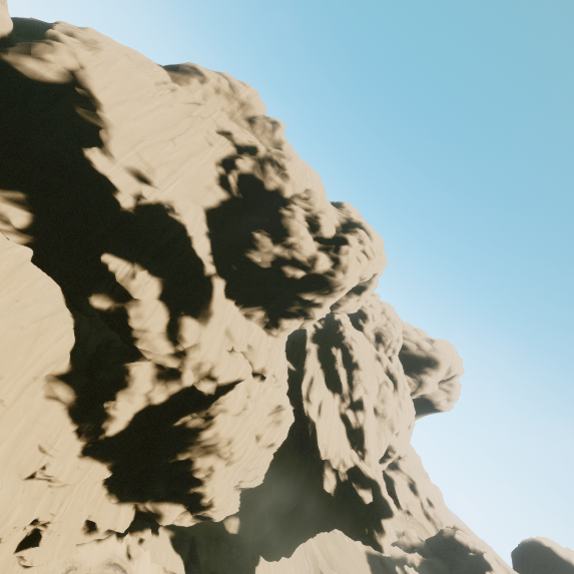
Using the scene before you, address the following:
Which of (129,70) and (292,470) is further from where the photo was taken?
(292,470)

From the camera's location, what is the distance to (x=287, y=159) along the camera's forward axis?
120ft

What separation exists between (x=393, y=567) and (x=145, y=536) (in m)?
62.8

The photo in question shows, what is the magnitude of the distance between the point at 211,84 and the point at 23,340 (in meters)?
32.6

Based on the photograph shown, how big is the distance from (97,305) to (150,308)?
3.82 metres

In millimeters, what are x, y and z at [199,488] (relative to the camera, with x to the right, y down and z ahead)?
(-7558, 17405, 28176)

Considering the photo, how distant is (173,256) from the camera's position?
28499mm

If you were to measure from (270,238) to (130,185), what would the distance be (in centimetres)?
1286

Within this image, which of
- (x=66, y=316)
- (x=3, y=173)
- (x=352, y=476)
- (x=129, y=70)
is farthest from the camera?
(x=352, y=476)

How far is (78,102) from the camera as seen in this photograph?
79.4ft

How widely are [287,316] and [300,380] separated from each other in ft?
59.0

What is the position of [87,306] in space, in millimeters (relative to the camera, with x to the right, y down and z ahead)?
(-17234, 1600, 27484)

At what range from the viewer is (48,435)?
20862 mm

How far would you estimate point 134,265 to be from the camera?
1038 inches

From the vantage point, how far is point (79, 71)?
24.1 metres

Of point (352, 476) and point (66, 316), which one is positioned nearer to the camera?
point (66, 316)

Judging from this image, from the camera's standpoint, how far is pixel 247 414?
27024 mm

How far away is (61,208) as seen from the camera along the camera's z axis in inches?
998

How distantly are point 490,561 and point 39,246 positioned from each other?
9101cm

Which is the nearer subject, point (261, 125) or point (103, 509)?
point (103, 509)

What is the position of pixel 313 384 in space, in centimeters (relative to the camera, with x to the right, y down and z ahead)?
(368, 1365, 4579)

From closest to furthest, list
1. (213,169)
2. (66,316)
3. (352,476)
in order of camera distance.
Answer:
(66,316) → (213,169) → (352,476)

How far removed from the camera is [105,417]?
22913 mm
